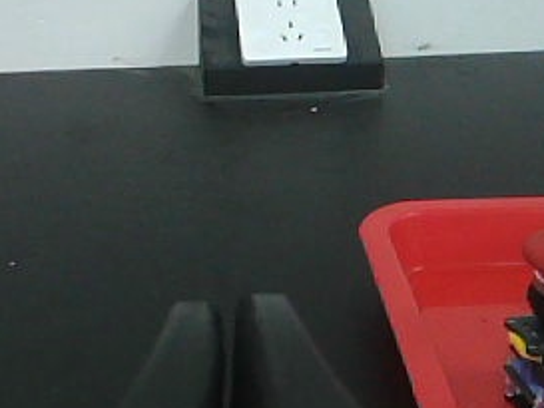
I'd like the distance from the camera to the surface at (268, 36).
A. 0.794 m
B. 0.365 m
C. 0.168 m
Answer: A
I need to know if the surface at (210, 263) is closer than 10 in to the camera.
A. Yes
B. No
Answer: B
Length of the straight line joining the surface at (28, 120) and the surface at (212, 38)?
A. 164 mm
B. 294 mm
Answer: A
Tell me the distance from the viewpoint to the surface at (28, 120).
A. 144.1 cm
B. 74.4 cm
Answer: B
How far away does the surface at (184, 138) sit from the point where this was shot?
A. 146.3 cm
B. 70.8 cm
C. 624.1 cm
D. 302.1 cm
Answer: B
